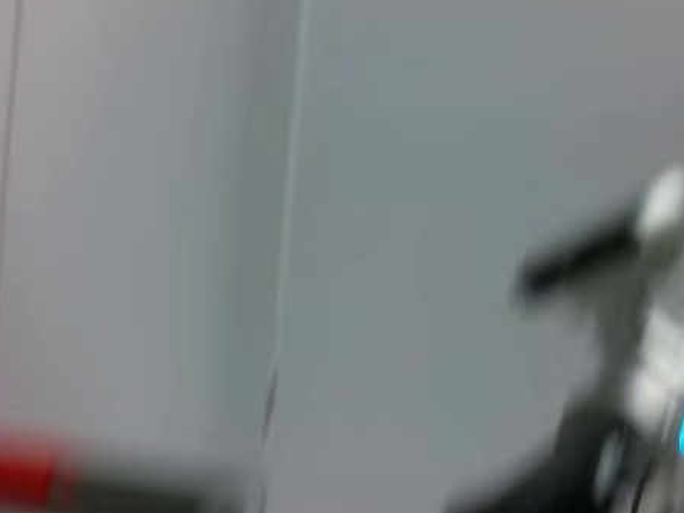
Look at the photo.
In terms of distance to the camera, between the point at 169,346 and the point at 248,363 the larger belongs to the point at 248,363.
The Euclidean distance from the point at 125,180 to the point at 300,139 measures 29.5 cm.
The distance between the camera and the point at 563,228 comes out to 86.7 cm.
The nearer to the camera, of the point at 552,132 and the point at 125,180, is the point at 125,180.
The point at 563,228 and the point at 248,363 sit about 31.6 cm from each other.
